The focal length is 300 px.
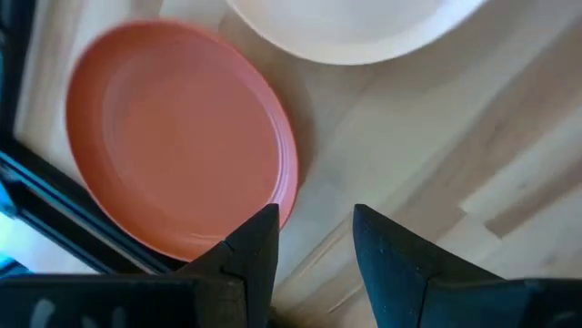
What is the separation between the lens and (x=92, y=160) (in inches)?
10.11

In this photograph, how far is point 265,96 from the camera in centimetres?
20.5

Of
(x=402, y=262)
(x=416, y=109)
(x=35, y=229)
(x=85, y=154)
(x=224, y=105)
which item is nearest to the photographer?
(x=402, y=262)

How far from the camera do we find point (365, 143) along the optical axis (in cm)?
21.9

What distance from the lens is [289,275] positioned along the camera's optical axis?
0.287 meters

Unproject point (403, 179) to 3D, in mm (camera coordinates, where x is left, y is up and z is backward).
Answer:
(-84, -10, -223)

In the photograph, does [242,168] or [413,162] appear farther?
[242,168]

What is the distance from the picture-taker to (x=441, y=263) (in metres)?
0.064

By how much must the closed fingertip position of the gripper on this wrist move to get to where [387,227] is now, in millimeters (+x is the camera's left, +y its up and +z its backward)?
(-18, 1, 24)

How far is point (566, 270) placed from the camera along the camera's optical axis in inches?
8.71

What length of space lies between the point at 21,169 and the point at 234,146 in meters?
0.237

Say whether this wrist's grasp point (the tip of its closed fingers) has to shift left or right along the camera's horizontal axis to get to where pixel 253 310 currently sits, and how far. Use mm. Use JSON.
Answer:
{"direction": "left", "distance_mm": 19}

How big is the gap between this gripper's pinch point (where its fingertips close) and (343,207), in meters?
0.139

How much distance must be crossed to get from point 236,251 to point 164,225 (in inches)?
9.19

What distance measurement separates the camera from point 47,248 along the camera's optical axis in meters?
0.334

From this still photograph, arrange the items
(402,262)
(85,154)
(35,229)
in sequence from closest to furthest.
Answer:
(402,262) → (85,154) → (35,229)

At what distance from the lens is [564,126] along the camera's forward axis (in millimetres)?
185

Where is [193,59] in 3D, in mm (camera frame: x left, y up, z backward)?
(72, 77, -213)

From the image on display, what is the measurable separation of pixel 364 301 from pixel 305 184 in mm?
132

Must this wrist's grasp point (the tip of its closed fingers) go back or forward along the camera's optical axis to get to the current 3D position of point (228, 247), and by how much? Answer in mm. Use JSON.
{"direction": "back", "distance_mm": 39}

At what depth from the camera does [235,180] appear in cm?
25.0

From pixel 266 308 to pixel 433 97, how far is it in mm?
175

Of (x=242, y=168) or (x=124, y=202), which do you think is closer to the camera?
(x=242, y=168)

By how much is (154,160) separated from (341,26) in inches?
7.45

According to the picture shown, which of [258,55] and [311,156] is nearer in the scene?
[258,55]

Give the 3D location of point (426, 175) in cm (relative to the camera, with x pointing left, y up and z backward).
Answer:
(-9.9, -0.7, -21.8)

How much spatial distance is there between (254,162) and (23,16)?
0.221 meters
